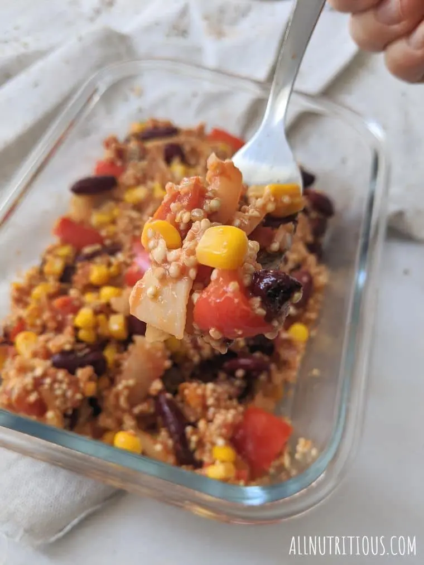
Q: how long the red kidney bean located at (175, 428) in real life
A: It's 0.8 inches long.
Q: Which of the red tomato piece located at (227, 309) and the red kidney bean located at (175, 428) is at the front, depth-wise?
A: I'd say the red tomato piece.
Q: Let me know the depth of the food on fork located at (216, 260).
A: Maybe 6.4 inches.
Q: Could a parallel gripper set to 3 inches close around the food on fork located at (216, 260)? True or false?
A: true
Q: Hey, how wide's the yellow corn kernel located at (222, 247)?
A: My estimate is 0.3 inches.
Q: Can I get the width of the red tomato piece located at (227, 309)?
A: Somewhere near 0.6 inches.
